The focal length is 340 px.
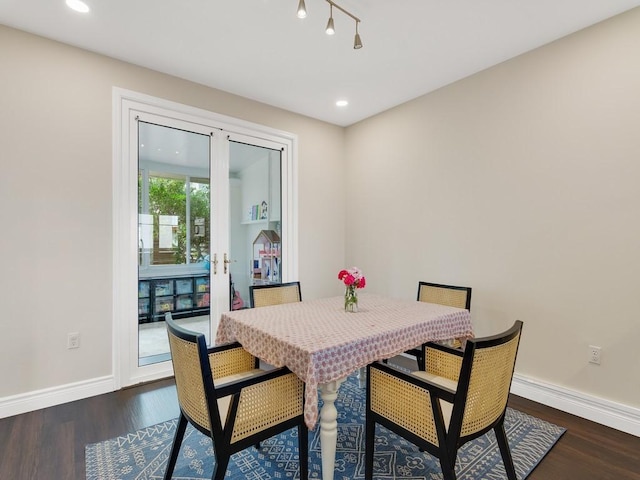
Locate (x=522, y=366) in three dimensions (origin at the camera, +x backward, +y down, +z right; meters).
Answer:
(-2.72, 1.02, 1.63)

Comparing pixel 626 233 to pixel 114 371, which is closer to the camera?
pixel 626 233

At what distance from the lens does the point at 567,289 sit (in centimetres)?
247

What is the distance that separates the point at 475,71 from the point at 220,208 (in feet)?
8.80

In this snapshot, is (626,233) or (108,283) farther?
(108,283)

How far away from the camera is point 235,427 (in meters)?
1.40

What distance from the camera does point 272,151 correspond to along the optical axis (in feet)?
12.6

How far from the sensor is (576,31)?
7.92 ft

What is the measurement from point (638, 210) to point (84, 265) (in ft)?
12.9

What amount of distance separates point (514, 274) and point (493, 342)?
1697 mm

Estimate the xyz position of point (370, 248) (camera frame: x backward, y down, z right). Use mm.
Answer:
(-4062, 102, 608)

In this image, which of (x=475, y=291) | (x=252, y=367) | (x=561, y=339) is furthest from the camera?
(x=475, y=291)

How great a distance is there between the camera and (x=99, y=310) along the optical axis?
2.71m

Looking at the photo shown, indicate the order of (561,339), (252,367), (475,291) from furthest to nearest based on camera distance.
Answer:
(475,291) → (561,339) → (252,367)

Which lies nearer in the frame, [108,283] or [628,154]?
[628,154]

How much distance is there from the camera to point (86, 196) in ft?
8.68

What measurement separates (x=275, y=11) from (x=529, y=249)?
2.54 m

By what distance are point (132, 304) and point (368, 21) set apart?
286 centimetres

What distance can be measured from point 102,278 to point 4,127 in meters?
1.24

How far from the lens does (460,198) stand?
124 inches

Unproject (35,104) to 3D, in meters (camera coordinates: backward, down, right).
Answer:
(-2.46, -0.99, -2.07)

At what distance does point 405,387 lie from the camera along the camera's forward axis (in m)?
1.52

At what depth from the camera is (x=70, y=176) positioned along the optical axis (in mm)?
2580
